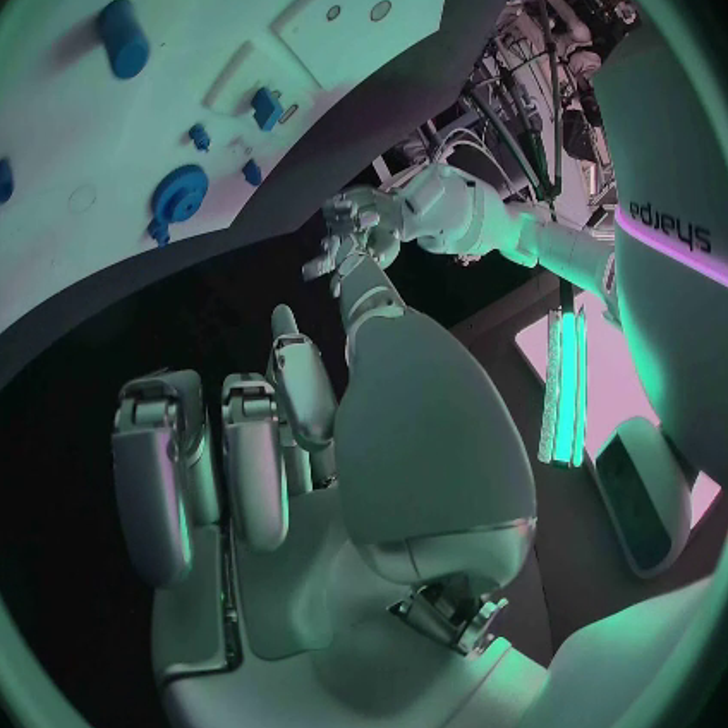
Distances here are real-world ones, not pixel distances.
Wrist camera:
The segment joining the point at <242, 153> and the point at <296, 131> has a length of 76 mm.
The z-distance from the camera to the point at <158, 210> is 140 mm.
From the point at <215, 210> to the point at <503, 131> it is 711 mm.
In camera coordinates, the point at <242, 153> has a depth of 190 mm.
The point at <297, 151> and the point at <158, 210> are 217 mm apart.
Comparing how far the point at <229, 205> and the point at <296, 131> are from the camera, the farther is the point at <229, 205>.
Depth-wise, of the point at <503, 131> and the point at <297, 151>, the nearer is the point at <297, 151>.
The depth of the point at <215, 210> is 243 mm.
